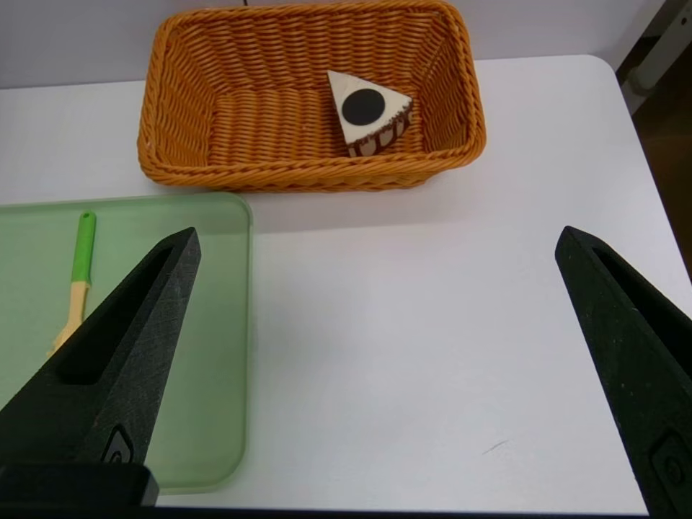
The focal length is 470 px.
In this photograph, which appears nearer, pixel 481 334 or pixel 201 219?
pixel 481 334

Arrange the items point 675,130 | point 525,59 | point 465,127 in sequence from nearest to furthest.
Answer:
point 465,127 < point 525,59 < point 675,130

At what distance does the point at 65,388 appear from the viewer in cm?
7.1

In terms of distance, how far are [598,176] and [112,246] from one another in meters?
0.493

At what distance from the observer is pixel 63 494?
55mm

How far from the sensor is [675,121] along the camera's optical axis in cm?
144.9

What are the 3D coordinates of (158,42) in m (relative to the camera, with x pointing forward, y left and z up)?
(0.444, 0.181, 0.209)

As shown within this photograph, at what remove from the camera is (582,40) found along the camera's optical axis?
0.533 m

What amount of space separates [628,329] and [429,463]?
1.057ft

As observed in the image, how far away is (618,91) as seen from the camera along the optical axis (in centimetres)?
52.9

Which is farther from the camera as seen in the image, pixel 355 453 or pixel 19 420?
pixel 355 453

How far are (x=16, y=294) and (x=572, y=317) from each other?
514 mm

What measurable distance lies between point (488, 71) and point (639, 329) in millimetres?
523

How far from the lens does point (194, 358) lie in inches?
16.04

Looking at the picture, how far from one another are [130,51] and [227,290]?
0.963 ft

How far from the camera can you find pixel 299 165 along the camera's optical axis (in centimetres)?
38.4

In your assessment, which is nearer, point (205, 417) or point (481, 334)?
point (205, 417)

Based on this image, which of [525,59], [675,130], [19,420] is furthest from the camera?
[675,130]

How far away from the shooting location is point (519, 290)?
1.418ft

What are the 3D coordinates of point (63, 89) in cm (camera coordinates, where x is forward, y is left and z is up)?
(53.9, 33.1, 19.9)

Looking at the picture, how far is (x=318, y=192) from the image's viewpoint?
47.5 cm

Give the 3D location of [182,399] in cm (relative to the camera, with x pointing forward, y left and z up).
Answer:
(39.3, 14.0, -11.9)

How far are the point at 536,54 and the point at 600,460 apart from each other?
0.435 metres
